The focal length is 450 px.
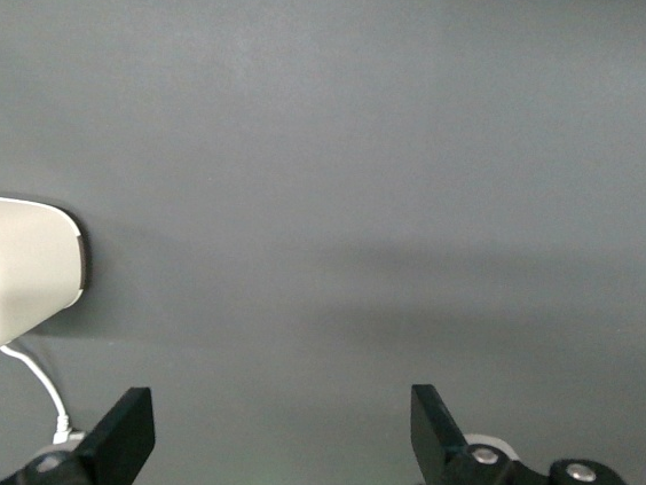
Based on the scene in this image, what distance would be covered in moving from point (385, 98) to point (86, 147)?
352 mm

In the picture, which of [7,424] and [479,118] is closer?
[479,118]

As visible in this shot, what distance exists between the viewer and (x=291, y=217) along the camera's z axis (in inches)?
20.81

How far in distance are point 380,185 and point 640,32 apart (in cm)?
30.6

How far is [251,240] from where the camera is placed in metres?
0.54

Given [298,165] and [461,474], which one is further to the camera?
[298,165]

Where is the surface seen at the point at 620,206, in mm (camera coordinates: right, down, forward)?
(339, -40, 511)

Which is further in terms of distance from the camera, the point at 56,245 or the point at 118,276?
the point at 118,276

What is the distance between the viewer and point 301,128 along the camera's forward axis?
50.3cm

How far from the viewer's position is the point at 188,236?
53.9 cm

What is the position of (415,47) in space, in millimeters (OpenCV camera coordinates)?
(99, -209, 478)

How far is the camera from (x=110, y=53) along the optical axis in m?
0.49

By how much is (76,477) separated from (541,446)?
0.64m

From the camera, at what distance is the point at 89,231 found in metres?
0.54

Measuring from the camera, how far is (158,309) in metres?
0.56

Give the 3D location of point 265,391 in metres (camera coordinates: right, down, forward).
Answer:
(-0.077, 0.199, 0.588)

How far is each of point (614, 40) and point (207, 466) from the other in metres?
0.72

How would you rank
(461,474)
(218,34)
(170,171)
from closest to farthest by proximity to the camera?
(461,474)
(218,34)
(170,171)

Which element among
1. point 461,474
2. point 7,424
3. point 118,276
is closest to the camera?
point 461,474

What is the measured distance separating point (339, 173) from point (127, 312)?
32.6cm

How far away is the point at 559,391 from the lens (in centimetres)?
57.1

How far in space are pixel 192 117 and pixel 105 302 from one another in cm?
26.4

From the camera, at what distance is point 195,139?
510 millimetres
